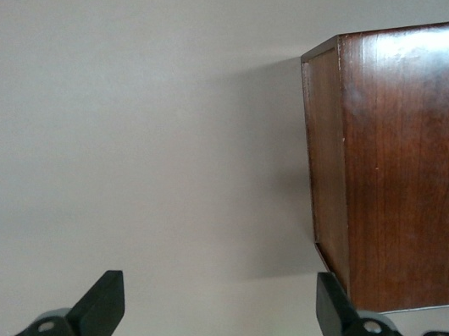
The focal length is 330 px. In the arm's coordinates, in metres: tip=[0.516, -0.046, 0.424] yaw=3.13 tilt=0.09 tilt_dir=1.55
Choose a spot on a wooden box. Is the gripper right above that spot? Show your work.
Wooden box: pixel (416, 163)
Spot straight below the gripper: (234, 157)
Error right in the picture: about 0.213 m
Error up in the picture: about 0.022 m
Picture right, in the arm's axes = (cos(yaw), sin(yaw)) = (cos(3.13), sin(3.13)) = (-1.000, 0.012)
Picture up, in the arm's axes = (-sin(yaw), cos(yaw)) = (-0.012, -1.000)
Move = error right * picture right + error up * picture up = 0.213 * (-1.000, 0.012) + 0.022 * (-0.012, -1.000) = (-0.213, -0.019) m
New position = tip + move = (0.516, -0.046) + (-0.213, -0.019) = (0.303, -0.065) m
Length of the move = sqrt((-0.213)^2 + (-0.019)^2) = 0.214 m
Lined up (within 0.02 m)? 0.214 >= 0.02, so no
